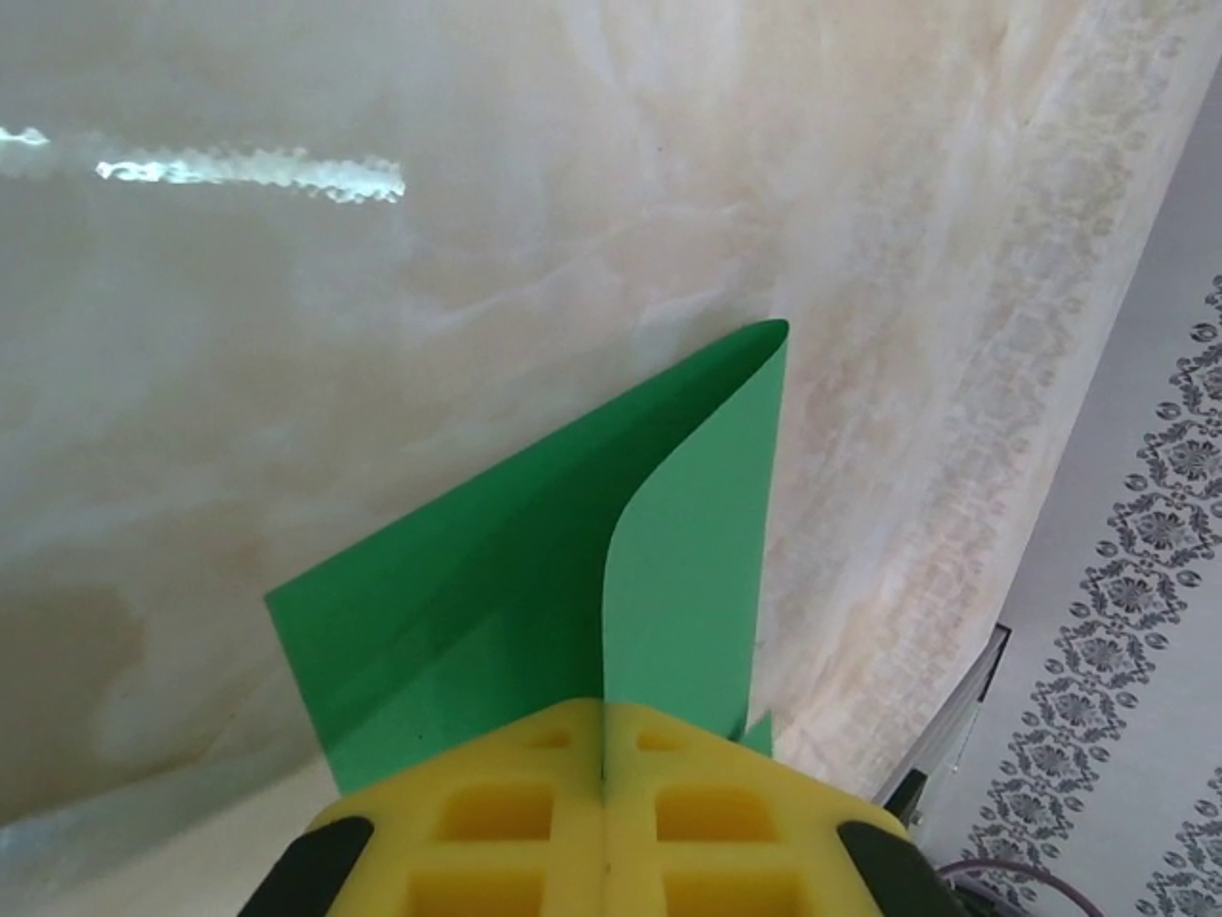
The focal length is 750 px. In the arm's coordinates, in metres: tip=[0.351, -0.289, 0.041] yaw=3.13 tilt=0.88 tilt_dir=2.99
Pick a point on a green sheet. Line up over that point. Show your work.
Green sheet: at (587, 568)
Going straight down, the gripper lands at: (485, 654)
Gap right in the image ≈ 0.021 m
Gap up in the image ≈ 0.003 m
Image right, in the arm's axes = (cos(yaw), sin(yaw)) = (cos(3.13), sin(3.13)) = (-1.000, 0.012)
Image up, in the arm's axes = (-sin(yaw), cos(yaw)) = (-0.012, -1.000)
Move = gap right × image right + gap up × image up = 0.021 × (-1.000, 0.012) + 0.003 × (-0.012, -1.000) = (-0.021, -0.003) m
Target = tip + move = (0.351, -0.289) + (-0.021, -0.003) = (0.330, -0.292) m
Length of the move = √((-0.021)² + (-0.003)²) = 0.021 m
Lined up before moving (within 0.02 m)? 0.021 ≥ 0.02, so no
